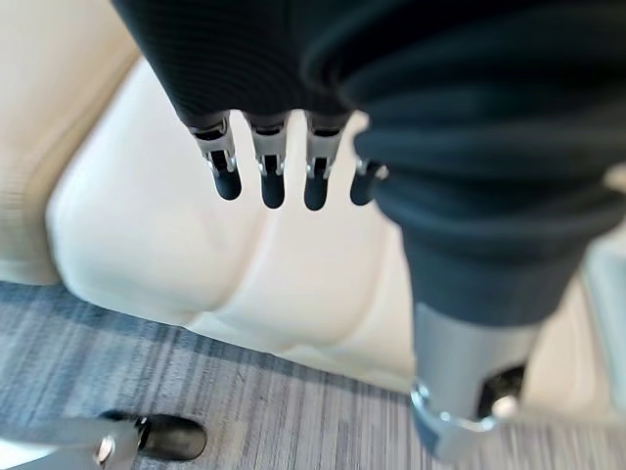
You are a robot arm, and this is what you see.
**Find the depth of the spot at (317, 419).**
Roughly 68 centimetres

**Next, the distance between the spot at (332, 288) and the spot at (317, 419).**
Roughly 46 centimetres

**In this picture, how far from the camera is the spot at (281, 220)?**
Roughly 32 centimetres

**i need the depth for the spot at (332, 288)**
Roughly 36 centimetres

